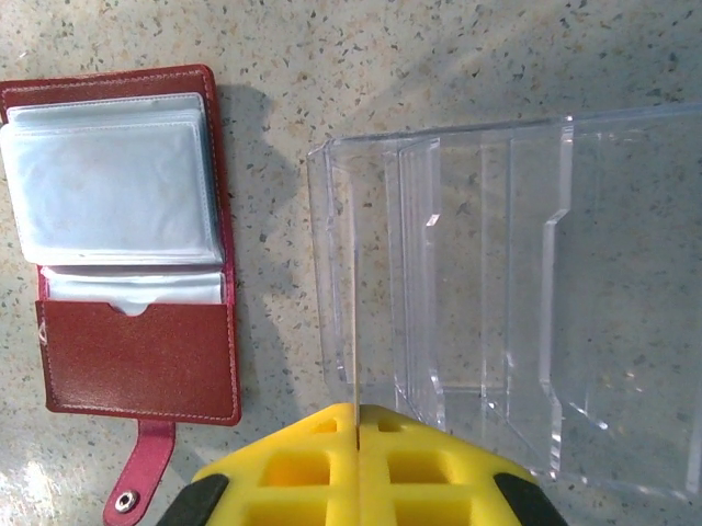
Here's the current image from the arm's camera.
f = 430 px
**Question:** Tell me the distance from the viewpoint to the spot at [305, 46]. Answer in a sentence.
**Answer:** I'd say 0.168 m.

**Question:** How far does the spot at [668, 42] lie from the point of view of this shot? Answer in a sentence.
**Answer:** I'd estimate 0.146 m.

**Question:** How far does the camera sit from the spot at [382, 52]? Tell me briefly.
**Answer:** About 0.163 m.

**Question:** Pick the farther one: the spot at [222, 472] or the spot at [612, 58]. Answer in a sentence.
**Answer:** It's the spot at [612, 58].

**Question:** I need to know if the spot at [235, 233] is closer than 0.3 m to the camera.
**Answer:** yes

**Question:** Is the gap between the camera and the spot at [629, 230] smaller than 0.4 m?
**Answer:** yes

